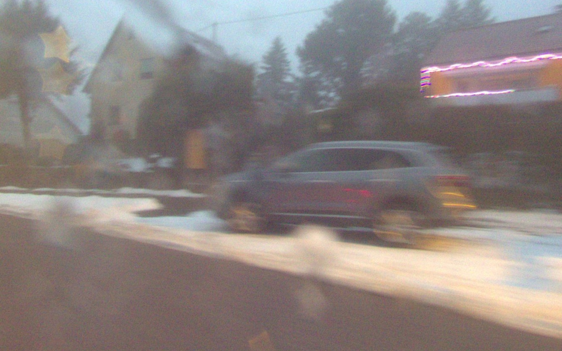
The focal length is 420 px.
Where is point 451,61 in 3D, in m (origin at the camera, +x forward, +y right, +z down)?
(23.79, 9.41, -6.20)

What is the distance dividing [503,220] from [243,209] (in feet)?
18.8

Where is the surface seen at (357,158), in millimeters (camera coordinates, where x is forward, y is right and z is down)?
(6819, 1210, -269)

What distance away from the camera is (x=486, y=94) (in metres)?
21.8

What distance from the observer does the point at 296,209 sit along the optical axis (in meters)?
7.09

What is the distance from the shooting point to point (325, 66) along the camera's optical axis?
39.8 metres

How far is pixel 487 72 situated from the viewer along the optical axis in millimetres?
23343

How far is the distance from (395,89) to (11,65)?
56.8ft

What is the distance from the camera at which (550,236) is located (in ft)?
25.9

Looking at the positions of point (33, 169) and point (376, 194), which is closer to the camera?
point (376, 194)

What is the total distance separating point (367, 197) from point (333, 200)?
0.54m

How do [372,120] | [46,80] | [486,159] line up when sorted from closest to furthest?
[486,159], [372,120], [46,80]

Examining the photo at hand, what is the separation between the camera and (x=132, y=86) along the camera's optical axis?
83.2 feet

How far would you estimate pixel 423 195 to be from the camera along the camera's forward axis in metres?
6.47

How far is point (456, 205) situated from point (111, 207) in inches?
277

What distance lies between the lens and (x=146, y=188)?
14.0m

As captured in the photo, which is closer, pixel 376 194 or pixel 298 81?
pixel 376 194

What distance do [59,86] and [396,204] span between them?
21251 millimetres

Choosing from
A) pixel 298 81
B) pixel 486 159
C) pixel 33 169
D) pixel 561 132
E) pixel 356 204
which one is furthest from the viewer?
pixel 298 81

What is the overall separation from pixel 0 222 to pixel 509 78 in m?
23.8

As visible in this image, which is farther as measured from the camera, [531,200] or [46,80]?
[46,80]

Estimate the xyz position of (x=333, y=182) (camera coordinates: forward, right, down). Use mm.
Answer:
(6900, 845, 104)

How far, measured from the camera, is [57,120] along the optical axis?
1410 inches
